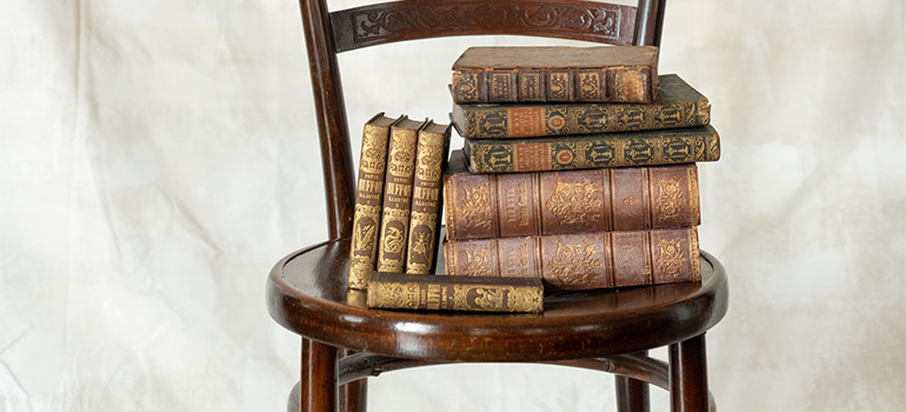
**Estimate the camera's range to the antique leather book seen at (585,114).
a) 9.1 feet
b) 6.3 feet
c) 3.0 feet
d) 4.3 feet**
d)

**please estimate depth for the chair seat seen at (490,333)
a) 6.1 feet
b) 4.1 feet**
b)

**Work out how far the book spine seen at (583,258) is from the camera's viewpoint.
a) 14.9 feet
b) 4.4 feet
c) 8.1 feet
d) 2.4 feet**
b)

**Range to the surface at (605,214)?
a) 4.4 feet
b) 2.8 feet**
a)

**depth from camera for the surface at (471,123)
a) 8.8 feet
b) 4.3 feet**
b)

